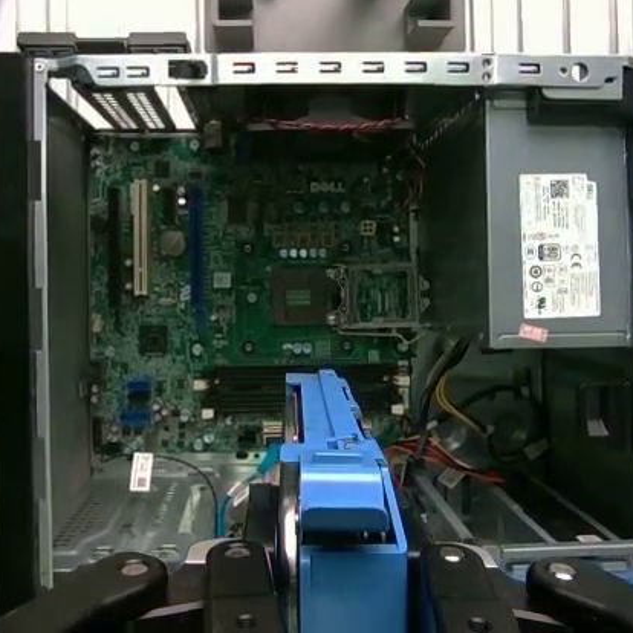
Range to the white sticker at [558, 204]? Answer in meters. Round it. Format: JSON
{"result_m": 0.33}
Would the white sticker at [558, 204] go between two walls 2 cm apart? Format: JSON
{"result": false}
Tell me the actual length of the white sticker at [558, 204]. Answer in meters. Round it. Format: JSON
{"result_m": 0.08}
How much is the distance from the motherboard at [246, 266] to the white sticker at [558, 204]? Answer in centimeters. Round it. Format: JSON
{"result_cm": 23}
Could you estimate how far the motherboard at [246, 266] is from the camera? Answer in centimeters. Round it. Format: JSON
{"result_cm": 46}
